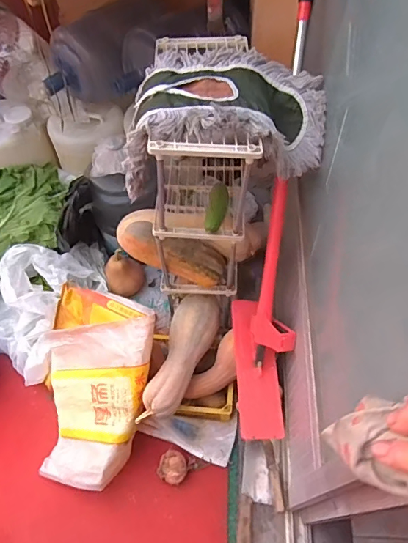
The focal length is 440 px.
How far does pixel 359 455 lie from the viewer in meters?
0.282

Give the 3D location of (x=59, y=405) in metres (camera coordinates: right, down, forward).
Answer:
(-0.454, 0.423, 1.398)

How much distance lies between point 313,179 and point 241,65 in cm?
35.0

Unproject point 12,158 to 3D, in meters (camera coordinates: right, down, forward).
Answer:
(-0.741, -0.437, 1.696)

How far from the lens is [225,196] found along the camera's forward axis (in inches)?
43.99

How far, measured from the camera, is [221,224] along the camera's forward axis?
1.100 metres

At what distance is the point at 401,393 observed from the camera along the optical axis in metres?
1.142

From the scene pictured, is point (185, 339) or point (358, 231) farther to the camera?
point (185, 339)

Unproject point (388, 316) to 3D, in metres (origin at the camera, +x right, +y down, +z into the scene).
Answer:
(0.469, 0.115, 1.116)

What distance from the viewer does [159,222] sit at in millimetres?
1077

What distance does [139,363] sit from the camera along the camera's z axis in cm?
121.4

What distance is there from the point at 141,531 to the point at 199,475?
0.224 metres

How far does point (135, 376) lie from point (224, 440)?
1.267ft

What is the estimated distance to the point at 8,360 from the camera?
1.531 m

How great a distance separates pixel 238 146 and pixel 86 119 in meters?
0.962

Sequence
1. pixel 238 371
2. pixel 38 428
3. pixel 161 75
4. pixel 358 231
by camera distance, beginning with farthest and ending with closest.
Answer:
pixel 38 428
pixel 238 371
pixel 358 231
pixel 161 75

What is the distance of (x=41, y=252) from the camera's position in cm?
154.2

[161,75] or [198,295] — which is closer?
[161,75]

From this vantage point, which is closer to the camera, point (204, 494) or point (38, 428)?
point (204, 494)

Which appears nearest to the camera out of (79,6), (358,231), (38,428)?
(358,231)

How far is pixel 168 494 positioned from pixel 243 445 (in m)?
0.263

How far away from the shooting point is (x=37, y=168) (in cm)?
171.9

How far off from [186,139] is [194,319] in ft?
2.004
